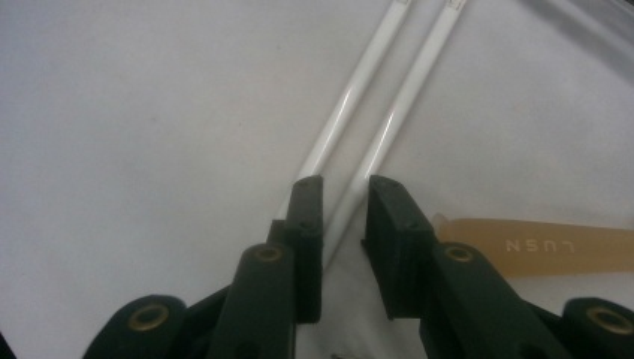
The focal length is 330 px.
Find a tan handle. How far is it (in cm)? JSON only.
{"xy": [540, 247], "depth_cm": 9.1}
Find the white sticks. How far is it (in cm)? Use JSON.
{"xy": [340, 111], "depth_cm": 12.2}
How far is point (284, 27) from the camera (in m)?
0.132
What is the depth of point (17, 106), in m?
0.133
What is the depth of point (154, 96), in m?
0.130
